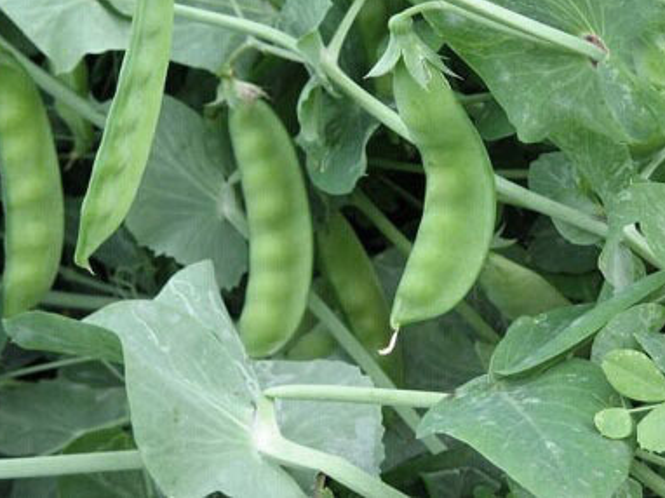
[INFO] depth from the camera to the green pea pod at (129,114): 18 inches
